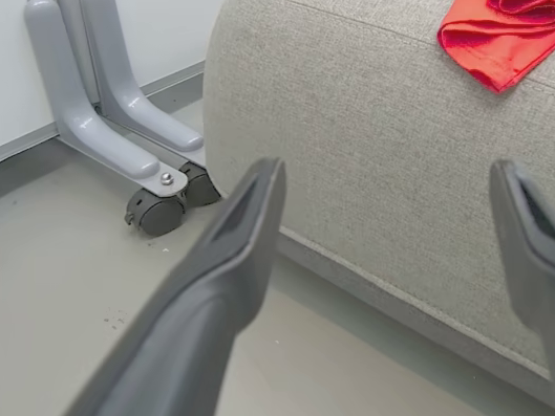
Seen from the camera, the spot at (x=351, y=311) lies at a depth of 57 centimeters.
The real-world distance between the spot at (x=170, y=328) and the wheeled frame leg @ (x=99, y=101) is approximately 70 centimeters.
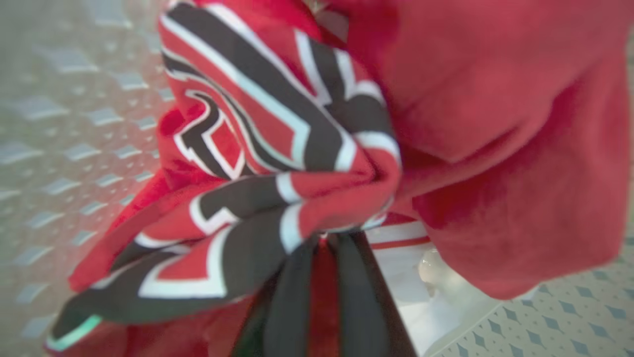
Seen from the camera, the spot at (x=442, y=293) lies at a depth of 17 centimeters.
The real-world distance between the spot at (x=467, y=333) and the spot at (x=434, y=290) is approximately 4 centimeters.
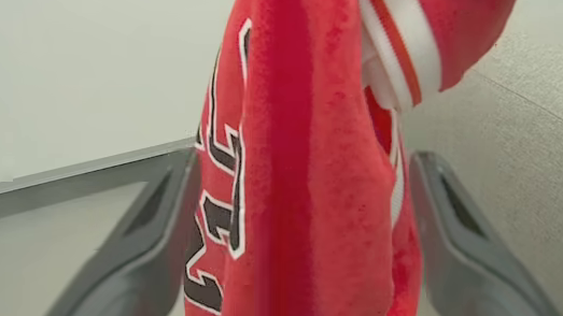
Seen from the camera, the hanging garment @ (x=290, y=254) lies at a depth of 13 centimeters.
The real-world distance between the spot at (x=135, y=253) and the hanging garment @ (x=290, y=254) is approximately 5 centimeters.
